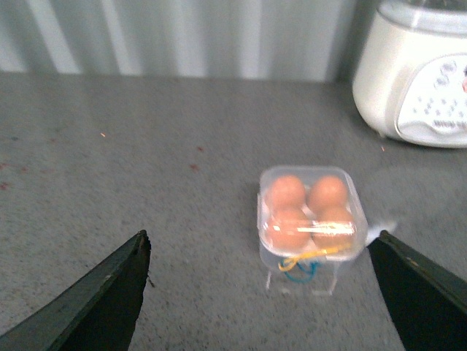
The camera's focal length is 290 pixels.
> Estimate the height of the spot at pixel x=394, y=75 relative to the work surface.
It's 111 millimetres up.
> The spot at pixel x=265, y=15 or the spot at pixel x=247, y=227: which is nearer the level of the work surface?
The spot at pixel x=247, y=227 is lower.
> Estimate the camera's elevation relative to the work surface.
The camera is at 255 millimetres.
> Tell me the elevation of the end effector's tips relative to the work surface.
The drop is 174 millimetres.
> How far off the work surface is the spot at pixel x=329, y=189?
It's 59 millimetres up.
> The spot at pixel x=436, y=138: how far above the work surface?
Its height is 33 millimetres.
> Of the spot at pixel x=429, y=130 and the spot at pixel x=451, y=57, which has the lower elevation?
It's the spot at pixel x=429, y=130.
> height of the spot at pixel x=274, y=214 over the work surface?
It's 55 millimetres up.
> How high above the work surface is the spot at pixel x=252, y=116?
It's 0 millimetres up.
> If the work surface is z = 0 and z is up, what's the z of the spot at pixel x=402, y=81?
Its height is 108 millimetres.
